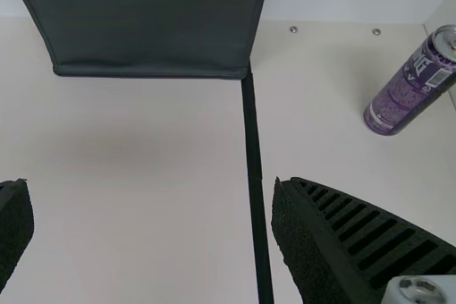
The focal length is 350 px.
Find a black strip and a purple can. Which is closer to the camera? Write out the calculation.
Black strip: pixel (256, 184), depth ≈ 46.4 cm
Purple can: pixel (413, 80), depth ≈ 40.7 cm
Compare the depths: 40.7 < 46.4
Answer: purple can
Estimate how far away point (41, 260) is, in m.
0.417
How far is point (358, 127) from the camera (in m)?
0.505
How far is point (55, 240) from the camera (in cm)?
42.8
